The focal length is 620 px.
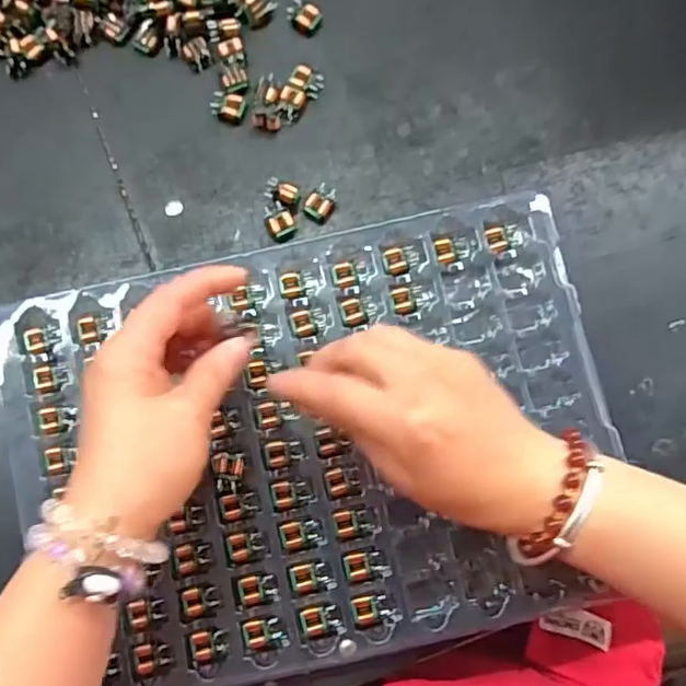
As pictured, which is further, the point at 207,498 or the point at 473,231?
the point at 473,231

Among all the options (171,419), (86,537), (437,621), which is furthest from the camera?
(437,621)

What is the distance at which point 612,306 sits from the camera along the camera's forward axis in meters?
0.384

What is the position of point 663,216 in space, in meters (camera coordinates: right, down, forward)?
(0.195, -0.074, 0.405)

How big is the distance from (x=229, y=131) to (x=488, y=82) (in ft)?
0.546

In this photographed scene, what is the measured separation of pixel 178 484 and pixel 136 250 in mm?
185

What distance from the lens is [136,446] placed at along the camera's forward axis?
242 mm

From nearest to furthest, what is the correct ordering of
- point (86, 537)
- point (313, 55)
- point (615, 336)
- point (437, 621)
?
point (86, 537) → point (437, 621) → point (615, 336) → point (313, 55)

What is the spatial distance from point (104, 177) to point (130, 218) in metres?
0.031

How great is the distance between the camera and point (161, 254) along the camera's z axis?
0.382 meters

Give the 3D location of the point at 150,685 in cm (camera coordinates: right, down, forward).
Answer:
(-10.3, 18.2, 30.0)

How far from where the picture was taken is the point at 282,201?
384 millimetres

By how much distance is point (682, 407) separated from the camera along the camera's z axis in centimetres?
36.9

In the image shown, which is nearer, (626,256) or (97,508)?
(97,508)

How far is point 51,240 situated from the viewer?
1.246 feet

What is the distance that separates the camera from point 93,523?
22.5cm

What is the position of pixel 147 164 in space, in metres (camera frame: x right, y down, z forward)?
(-0.123, -0.108, 0.396)

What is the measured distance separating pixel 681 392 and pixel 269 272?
250 millimetres

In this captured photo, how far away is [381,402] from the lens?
0.856ft

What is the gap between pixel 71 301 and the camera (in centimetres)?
35.4

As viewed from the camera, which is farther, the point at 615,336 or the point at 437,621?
the point at 615,336

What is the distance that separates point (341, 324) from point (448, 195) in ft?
0.359

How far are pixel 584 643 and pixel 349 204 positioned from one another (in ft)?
1.178
